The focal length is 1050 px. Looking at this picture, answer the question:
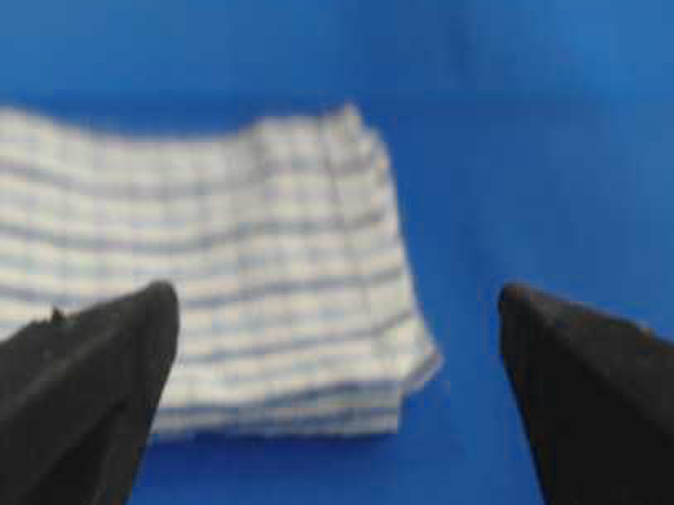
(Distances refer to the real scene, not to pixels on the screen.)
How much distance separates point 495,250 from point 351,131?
0.07 m

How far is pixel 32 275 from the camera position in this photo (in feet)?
1.23

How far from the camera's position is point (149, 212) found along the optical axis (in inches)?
16.07

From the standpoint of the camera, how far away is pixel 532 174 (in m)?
0.44

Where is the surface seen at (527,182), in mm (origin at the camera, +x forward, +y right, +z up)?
(438, 79, 29)

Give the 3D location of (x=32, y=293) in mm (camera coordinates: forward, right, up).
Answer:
(369, -107, -15)

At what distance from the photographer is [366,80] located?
467 millimetres

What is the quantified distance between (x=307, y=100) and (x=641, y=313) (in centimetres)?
16.6

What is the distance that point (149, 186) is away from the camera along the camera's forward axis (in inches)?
16.38

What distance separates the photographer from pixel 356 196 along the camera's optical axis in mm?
414

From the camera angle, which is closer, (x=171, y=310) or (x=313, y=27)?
(x=171, y=310)

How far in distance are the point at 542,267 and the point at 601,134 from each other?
82 mm

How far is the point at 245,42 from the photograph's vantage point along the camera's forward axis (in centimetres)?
47.5

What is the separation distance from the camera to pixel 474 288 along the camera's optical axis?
0.40 metres

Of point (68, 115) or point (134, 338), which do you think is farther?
point (68, 115)

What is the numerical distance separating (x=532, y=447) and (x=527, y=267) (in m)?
0.27

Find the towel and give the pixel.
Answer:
(153, 275)

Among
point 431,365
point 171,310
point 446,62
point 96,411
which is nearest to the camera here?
point 96,411
